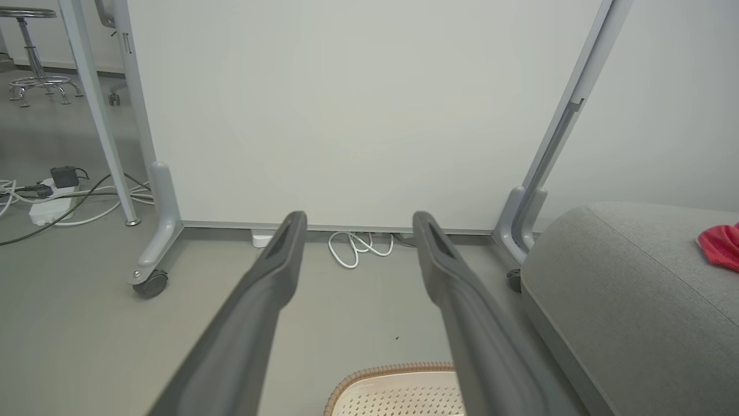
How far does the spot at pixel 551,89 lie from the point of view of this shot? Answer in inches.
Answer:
26.9 in.
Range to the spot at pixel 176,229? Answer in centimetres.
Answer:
It's roughly 71.3 cm from the lens.
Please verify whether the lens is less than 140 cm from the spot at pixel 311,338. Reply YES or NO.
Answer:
YES
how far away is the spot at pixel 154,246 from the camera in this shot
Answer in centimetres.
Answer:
Approximately 64.2 cm.
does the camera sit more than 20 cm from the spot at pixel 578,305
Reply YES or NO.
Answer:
YES
